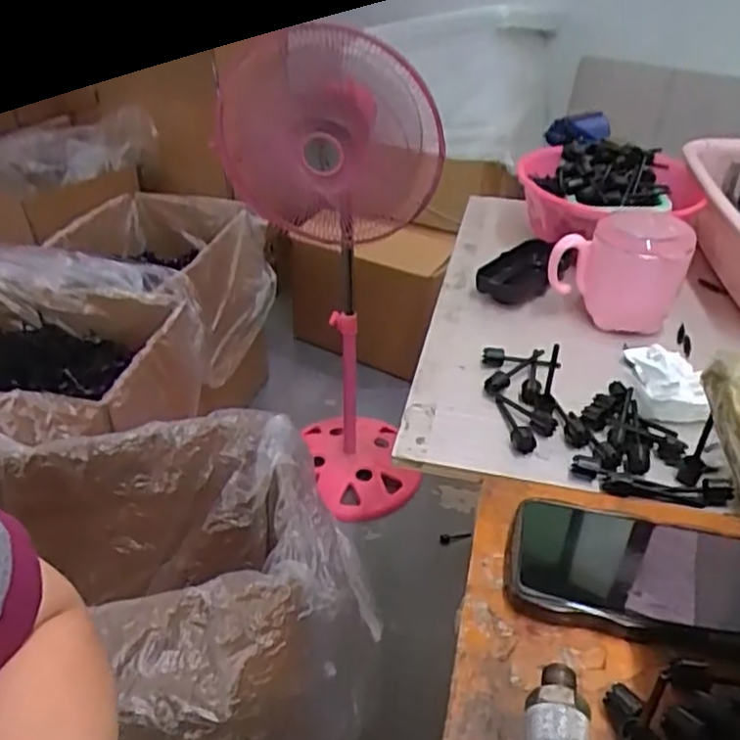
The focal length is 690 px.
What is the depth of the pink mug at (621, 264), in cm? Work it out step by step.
Opposite edges: (547, 271), (687, 271)
Real size ≈ 12.5 cm
Apparent size = 687 − 547 = 140 px
Distance = focal length × real size ÷ apparent size = 690 × 12.5 ÷ 140 = 61.6 cm
